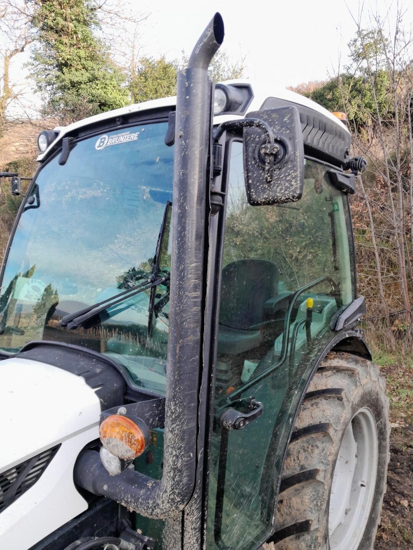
A straight line from the wiper blade at (157, 264) to the vertical exhaust pipe at (182, 306) would be 0.48 metres long.
Between the door latch at (241, 417) and the mirror housing at (274, 157), the distance is 0.86 metres.
The camera sees the door latch at a depth of 1.84 metres.
The surface at (137, 234) and the surface at (142, 342) are 0.42 metres apart.
Between the surface at (310, 250) and the surface at (11, 398), the distance is 1.39 metres.
The distance between the lens and the wiper blade at (157, 264) is 2.06 metres.
